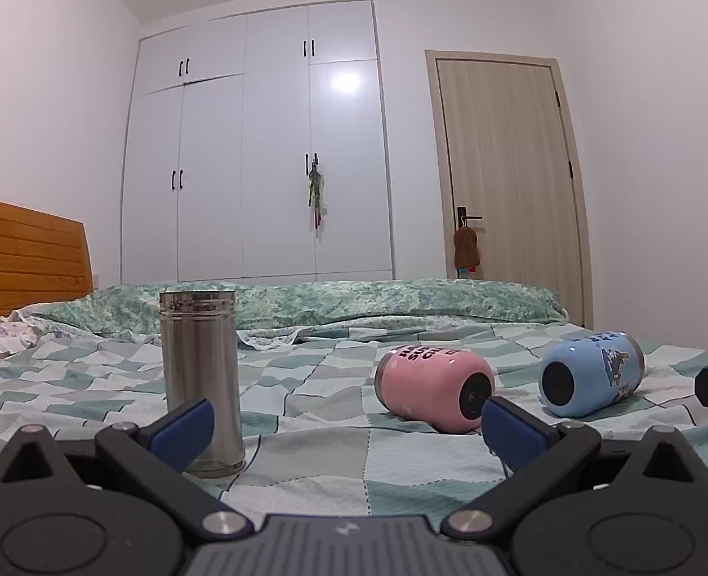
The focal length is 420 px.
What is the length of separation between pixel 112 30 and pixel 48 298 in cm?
191.2

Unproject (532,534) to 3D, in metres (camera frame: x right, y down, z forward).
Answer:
(0.028, 0.039, 0.054)

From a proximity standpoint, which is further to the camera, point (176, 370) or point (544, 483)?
point (176, 370)

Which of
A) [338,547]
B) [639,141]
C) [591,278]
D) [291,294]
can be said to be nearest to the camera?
[338,547]

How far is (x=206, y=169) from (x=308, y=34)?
3.735 feet

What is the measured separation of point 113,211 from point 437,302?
2.231 m

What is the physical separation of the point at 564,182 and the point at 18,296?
118.91 inches

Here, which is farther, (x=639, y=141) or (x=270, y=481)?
(x=639, y=141)

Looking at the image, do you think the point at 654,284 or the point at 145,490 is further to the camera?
the point at 654,284

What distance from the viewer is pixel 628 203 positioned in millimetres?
1913

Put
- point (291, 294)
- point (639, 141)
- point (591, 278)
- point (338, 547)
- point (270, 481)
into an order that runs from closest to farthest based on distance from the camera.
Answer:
point (338, 547), point (270, 481), point (291, 294), point (639, 141), point (591, 278)

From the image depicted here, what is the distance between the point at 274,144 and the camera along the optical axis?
2.436 meters

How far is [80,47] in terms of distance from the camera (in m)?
1.842

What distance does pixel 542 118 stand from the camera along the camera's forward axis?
7.815ft

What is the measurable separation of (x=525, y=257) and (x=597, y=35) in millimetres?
1481

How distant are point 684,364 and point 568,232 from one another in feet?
7.135

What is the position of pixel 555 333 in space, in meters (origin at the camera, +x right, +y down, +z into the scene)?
(0.456, 0.102, 0.875)

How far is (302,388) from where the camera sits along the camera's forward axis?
1.968ft

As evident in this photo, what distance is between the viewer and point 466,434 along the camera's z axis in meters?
0.373

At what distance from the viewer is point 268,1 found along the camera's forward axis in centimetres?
247.1

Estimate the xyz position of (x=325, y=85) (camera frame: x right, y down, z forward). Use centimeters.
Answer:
(-17.4, -127.0, 243.4)

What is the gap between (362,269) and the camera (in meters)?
2.400

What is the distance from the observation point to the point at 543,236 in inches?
93.22
